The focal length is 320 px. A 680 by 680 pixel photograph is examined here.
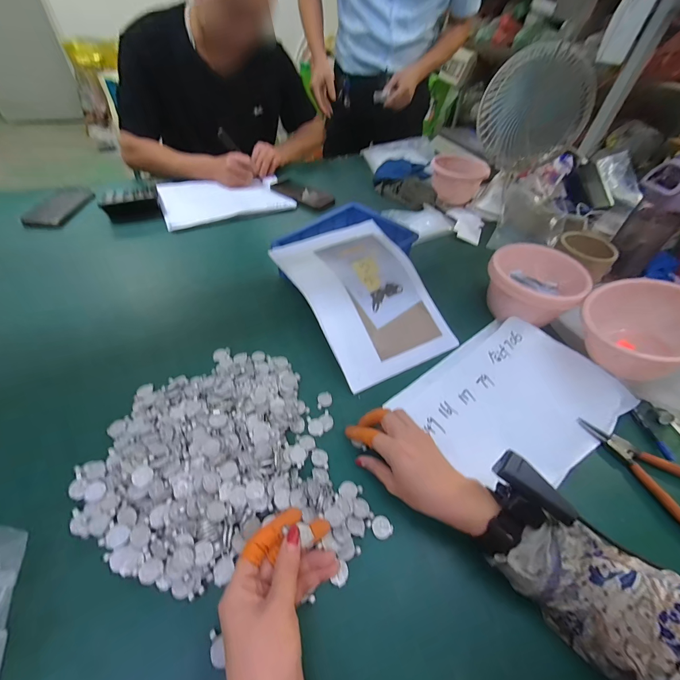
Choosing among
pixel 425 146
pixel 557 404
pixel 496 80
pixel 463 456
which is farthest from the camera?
pixel 425 146

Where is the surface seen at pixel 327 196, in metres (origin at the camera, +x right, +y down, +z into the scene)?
(-0.032, -0.374, 0.843)

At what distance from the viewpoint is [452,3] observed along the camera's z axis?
0.99m

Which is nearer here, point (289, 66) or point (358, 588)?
point (358, 588)

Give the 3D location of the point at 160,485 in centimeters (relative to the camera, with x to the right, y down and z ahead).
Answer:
(-18.7, 15.2, 33.7)

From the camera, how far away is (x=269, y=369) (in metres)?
0.48

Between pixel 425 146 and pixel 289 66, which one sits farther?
pixel 425 146

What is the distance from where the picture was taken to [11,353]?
44.9 centimetres

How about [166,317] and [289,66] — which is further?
[289,66]

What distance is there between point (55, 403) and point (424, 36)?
134.2cm

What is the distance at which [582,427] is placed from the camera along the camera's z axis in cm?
44.7

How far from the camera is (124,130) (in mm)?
832

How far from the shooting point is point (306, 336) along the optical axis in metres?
0.53

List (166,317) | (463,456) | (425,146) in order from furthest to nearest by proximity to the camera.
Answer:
(425,146), (166,317), (463,456)

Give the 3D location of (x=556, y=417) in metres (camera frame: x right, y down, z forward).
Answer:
(0.306, 0.110, 0.456)

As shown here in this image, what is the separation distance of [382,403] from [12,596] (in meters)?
0.41

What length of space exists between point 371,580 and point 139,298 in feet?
1.75

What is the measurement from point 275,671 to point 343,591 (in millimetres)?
112

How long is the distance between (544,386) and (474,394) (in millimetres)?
113

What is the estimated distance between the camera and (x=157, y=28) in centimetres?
72.9

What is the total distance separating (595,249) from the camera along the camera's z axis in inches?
24.89

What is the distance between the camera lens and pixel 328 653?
0.921ft

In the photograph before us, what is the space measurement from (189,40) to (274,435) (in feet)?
3.16
